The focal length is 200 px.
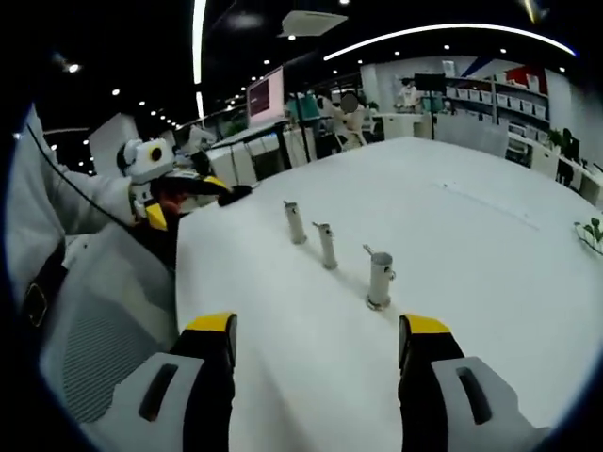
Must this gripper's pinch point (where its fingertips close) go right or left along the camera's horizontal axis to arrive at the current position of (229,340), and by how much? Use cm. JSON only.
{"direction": "left", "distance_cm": 4.4}

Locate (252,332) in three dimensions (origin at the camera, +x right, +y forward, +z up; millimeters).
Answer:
(-63, 191, -114)

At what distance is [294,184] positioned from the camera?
55.2 cm

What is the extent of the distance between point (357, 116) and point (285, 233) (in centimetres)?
224.5

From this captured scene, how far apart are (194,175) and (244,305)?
22.4 cm

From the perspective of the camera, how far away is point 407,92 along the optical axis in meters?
3.40

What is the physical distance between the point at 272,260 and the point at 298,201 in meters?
0.19

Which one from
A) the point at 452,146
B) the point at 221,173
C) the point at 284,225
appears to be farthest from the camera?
the point at 221,173

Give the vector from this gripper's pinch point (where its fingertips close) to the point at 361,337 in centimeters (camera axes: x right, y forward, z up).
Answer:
(4.5, 4.2, -4.3)

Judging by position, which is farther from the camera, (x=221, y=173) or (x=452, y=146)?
(x=221, y=173)

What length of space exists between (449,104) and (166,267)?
5178 mm

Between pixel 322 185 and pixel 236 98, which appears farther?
pixel 236 98

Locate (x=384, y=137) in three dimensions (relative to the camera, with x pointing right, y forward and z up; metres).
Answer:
(1.367, 3.217, 1.682)

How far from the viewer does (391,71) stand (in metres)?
3.83

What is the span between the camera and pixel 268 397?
0.13 m

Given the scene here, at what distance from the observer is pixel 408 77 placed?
3.45 metres

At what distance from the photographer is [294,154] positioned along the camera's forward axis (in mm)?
2081

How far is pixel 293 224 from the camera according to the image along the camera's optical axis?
29.6cm

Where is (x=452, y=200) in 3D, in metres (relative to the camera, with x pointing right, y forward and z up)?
(0.296, 0.335, 0.061)

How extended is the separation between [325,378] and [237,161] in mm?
2067

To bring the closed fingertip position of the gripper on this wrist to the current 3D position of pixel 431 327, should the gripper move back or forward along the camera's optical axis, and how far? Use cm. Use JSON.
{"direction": "back", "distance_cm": 4.6}

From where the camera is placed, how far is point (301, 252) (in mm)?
294

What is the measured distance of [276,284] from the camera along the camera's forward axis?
0.811 feet

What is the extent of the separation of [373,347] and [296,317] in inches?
3.48

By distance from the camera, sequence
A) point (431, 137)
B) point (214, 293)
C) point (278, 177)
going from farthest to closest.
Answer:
point (431, 137), point (278, 177), point (214, 293)

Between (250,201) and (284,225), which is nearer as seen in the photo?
(284,225)

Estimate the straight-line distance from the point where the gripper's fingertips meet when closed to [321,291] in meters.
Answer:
0.10
